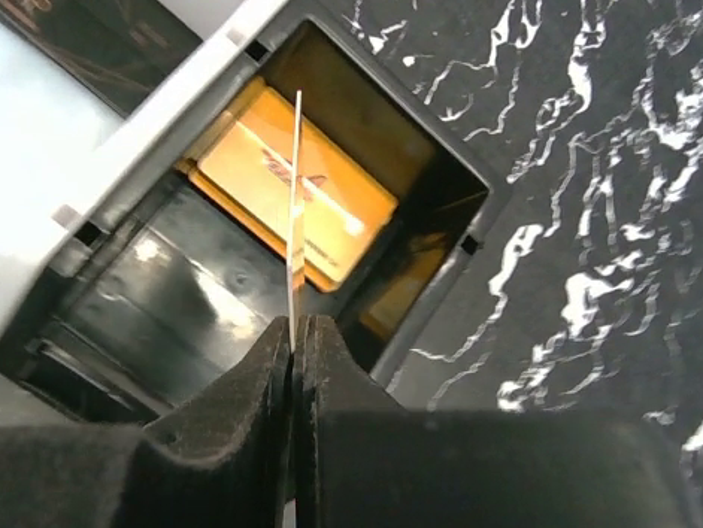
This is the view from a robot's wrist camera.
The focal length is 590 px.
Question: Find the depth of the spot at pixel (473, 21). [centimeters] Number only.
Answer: 35.0

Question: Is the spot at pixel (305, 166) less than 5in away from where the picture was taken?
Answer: no

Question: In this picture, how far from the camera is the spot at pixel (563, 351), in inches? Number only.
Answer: 13.7

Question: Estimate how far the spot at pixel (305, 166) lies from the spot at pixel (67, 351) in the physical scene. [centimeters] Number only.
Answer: 13.3

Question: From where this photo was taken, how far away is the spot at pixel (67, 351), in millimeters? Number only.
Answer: 209

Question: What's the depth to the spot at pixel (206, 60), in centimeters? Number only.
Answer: 20.7

